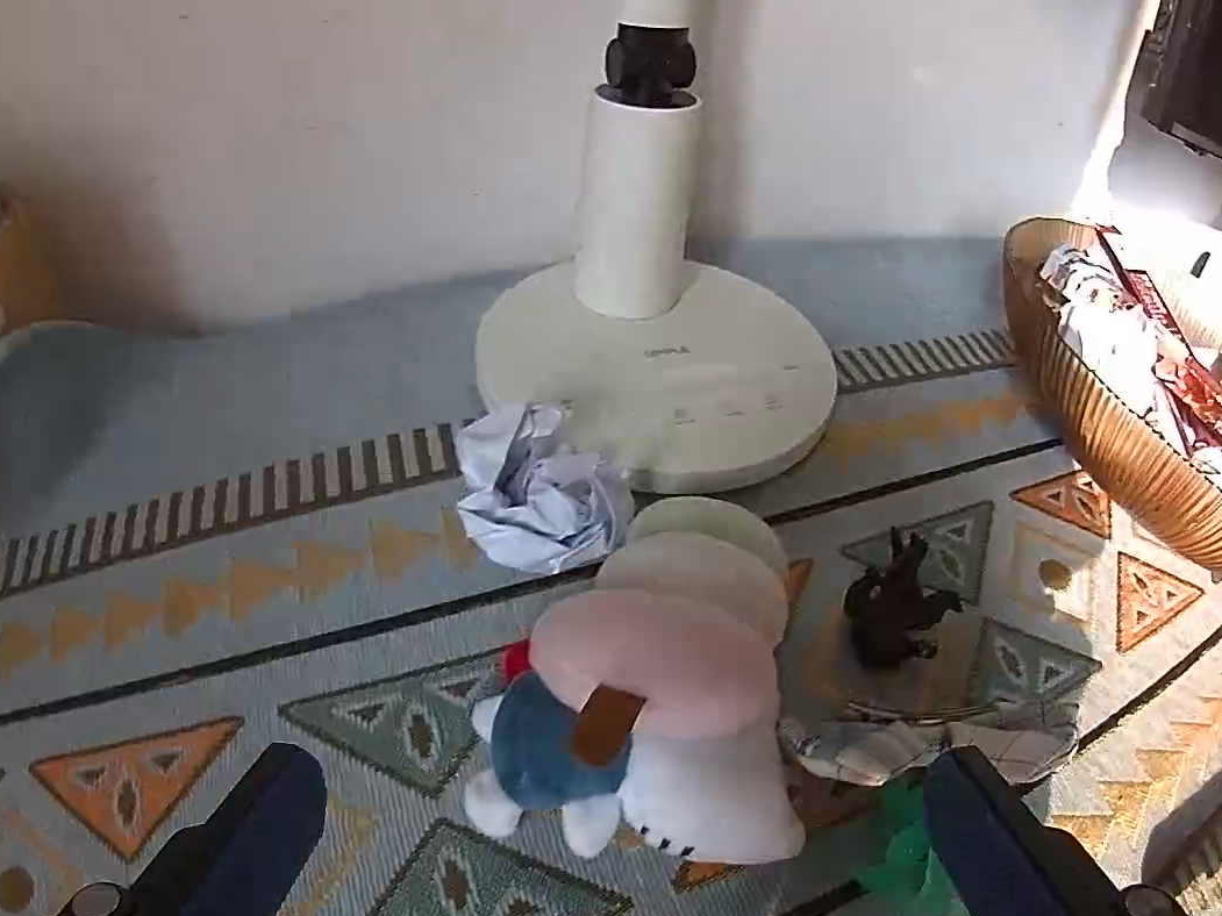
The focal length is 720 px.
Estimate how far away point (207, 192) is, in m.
0.258
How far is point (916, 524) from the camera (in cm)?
26.6
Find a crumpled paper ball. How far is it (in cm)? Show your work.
Pixel: (540, 489)
Endpoints: (472, 541), (583, 452)
Size in the image = sqrt((583 - 472)**2 + (541 - 452)**2) = 142 px
True size ~ 4.4 cm
Depth = focal length * true size / size in the image = 720 * 4.4 / 142 = 22.3 cm
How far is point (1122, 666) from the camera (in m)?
0.229
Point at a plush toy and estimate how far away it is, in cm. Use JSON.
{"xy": [662, 687], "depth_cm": 14.1}
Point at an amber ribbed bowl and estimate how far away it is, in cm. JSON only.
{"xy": [1127, 466], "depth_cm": 23.2}
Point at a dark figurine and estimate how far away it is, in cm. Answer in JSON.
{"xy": [894, 600], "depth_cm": 22.1}
